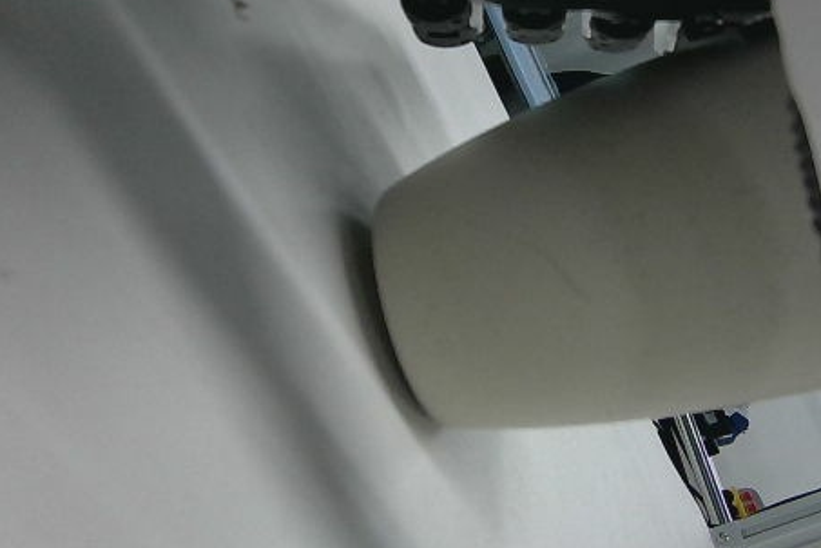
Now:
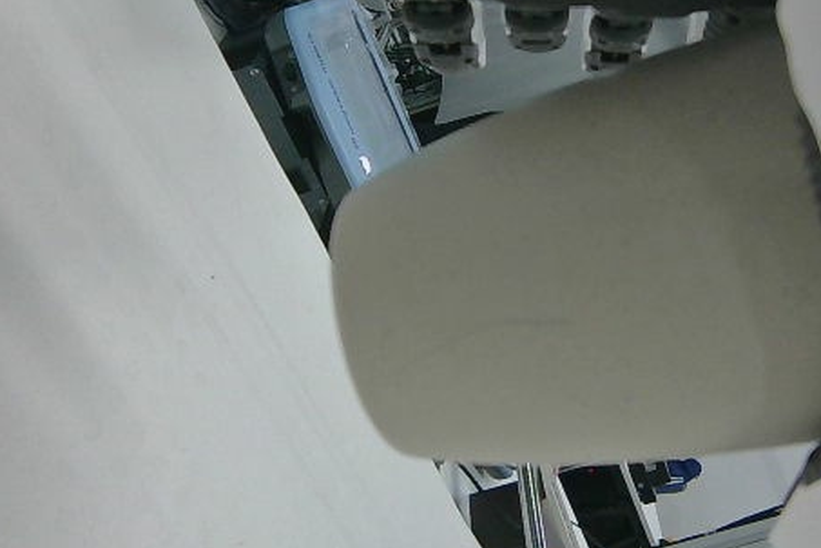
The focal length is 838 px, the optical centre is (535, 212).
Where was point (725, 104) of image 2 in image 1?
moved
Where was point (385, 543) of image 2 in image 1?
[653, 481]
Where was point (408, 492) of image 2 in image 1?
[645, 433]
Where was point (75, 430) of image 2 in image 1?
hidden
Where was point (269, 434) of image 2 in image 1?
hidden
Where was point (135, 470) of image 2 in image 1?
hidden
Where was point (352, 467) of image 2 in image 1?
hidden
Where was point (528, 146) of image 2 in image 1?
moved
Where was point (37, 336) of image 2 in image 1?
hidden
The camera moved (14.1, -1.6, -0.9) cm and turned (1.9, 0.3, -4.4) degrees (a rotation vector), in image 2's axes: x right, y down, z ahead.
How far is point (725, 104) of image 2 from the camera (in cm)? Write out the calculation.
Match in image 1: it moved, so can't triangulate
Estimated depth ≈ 10.9 cm
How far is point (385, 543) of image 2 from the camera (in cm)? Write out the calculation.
Match in image 1: (653, 481)
Lens distortion: small
Corrected for the turn = (653, 481) rotated by (-1.9, -0.3, 4.4) degrees = (628, 520)
Parallax in x = 628 − 385 = 243 px
Pixels from centre = 628 − 535 = 93 px
Depth = (focal length × move right − pixels from centre × move ahead) / parallax = (838 × 14.1 − 93 × (-0.9)) / 243 = (11815.8 − (-83.7)) / 243 = 11899.5 / 243 = 49.0 cm
